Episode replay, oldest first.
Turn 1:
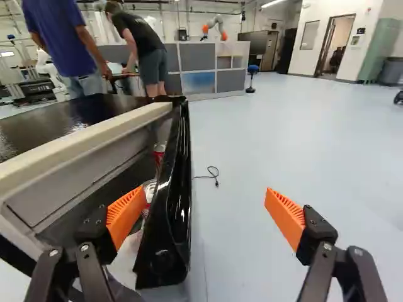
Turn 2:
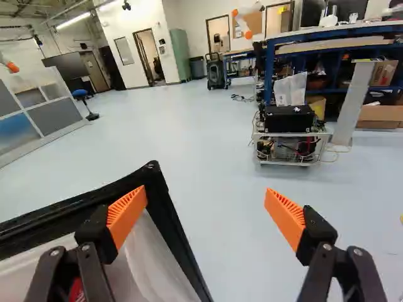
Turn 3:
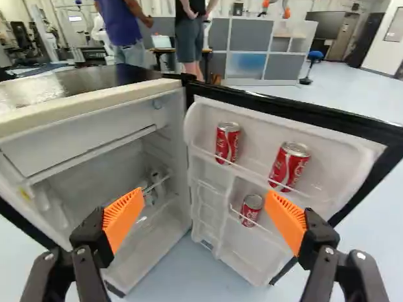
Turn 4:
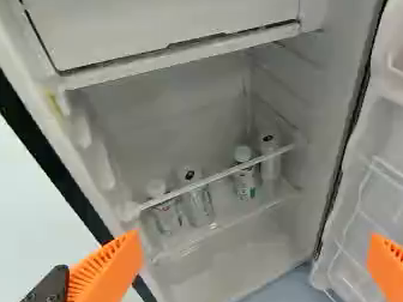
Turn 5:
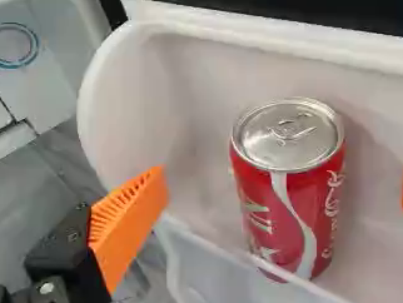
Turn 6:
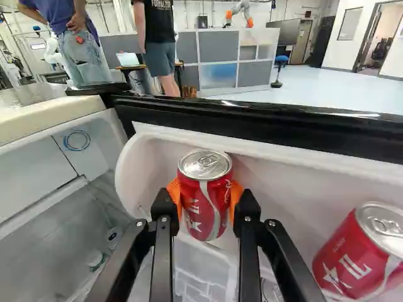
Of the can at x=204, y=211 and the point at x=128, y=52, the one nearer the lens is the can at x=204, y=211.
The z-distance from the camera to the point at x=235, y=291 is 0.22 m.
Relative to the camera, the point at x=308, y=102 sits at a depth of 2.72 m.
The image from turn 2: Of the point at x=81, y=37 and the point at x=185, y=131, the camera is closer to the point at x=185, y=131.
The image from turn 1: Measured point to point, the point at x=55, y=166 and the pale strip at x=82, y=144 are 0.05 m apart.
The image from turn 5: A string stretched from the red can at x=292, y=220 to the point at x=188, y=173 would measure 0.12 m.
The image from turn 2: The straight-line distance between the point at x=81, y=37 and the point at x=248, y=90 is 8.14 m.
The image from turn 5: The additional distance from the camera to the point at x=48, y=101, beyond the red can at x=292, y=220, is 0.20 m.
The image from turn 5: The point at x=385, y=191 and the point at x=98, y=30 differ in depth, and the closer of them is the point at x=385, y=191.
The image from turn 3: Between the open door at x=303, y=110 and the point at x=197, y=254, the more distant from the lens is the point at x=197, y=254.
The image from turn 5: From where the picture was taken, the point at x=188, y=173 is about 0.26 m away.
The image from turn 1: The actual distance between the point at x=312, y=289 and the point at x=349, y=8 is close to 8.11 m.
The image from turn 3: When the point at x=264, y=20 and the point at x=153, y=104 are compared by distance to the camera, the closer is the point at x=153, y=104.
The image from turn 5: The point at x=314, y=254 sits 0.17 m from the camera.
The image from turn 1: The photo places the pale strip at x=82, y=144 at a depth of 0.26 m.
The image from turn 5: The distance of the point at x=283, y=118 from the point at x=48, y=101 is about 0.27 m.
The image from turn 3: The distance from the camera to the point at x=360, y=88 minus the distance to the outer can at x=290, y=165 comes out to 3.22 m.
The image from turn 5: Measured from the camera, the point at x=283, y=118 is 0.15 m away.
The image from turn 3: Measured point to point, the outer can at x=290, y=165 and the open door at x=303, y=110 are 0.11 m apart.
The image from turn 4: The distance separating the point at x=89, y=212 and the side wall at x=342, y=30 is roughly 0.44 m.
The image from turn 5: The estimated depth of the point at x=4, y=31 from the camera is 0.29 m.
